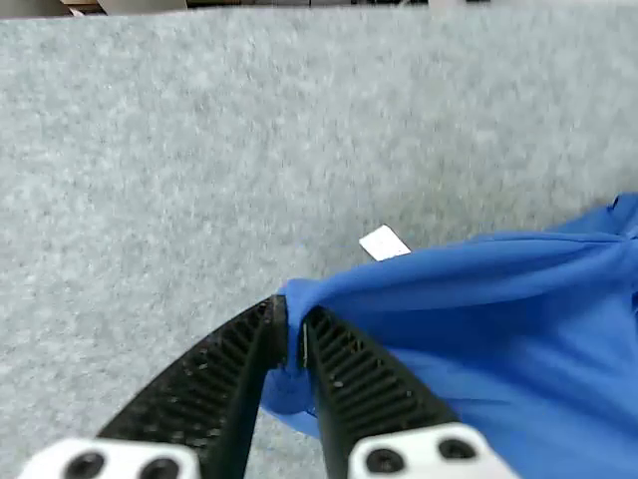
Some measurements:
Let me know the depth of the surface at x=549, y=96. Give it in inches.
~12.3 in
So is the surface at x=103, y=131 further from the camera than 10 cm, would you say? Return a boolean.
true
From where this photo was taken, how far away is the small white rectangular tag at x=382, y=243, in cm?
~28.1 cm
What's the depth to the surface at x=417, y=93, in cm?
~30.6 cm
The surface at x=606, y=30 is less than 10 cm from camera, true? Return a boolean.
false
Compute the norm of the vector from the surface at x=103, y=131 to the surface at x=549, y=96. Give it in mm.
~297 mm
